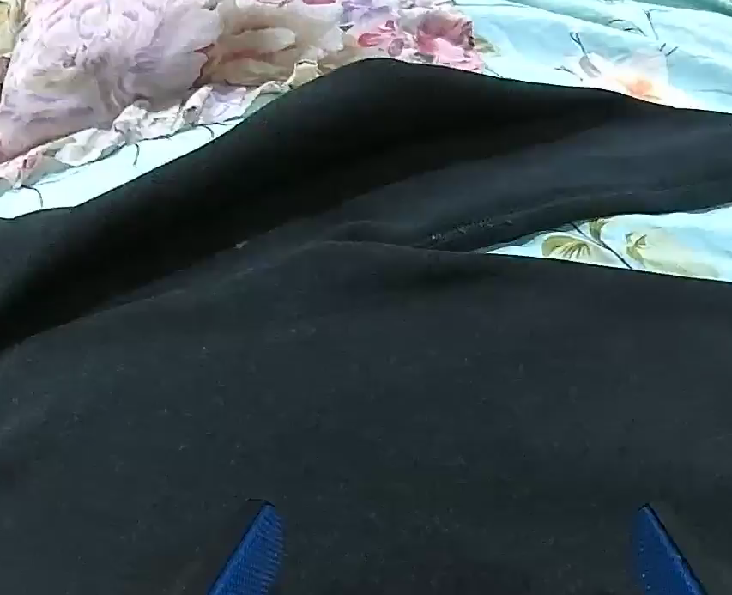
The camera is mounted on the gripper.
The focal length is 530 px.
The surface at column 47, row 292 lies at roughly 20.9 centimetres from the camera.
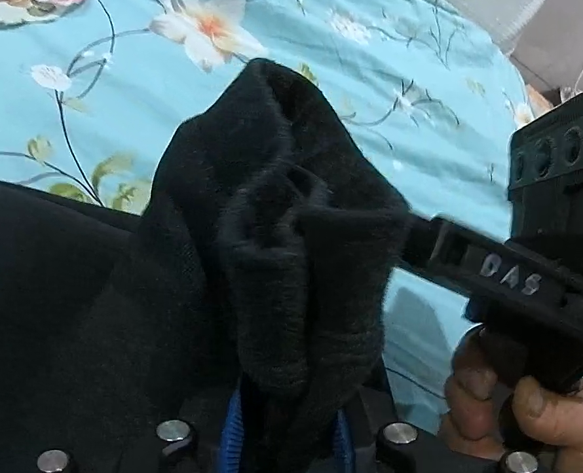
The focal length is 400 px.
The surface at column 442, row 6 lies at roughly 57.0 centimetres from the camera.
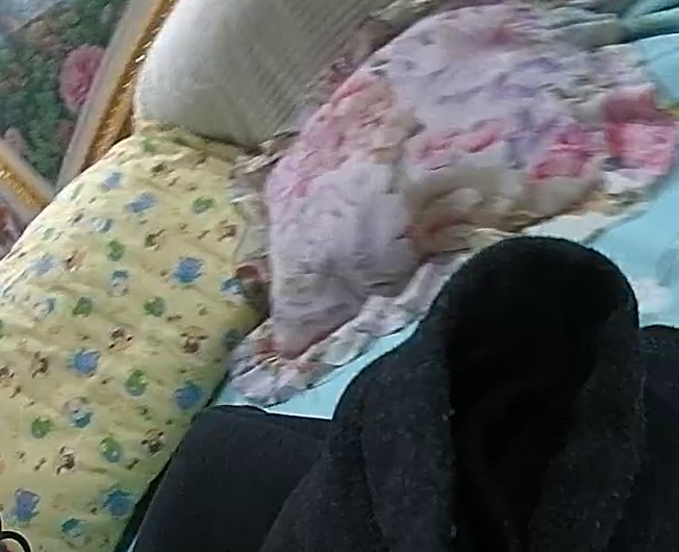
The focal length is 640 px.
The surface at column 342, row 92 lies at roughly 58.1 centimetres from the camera.
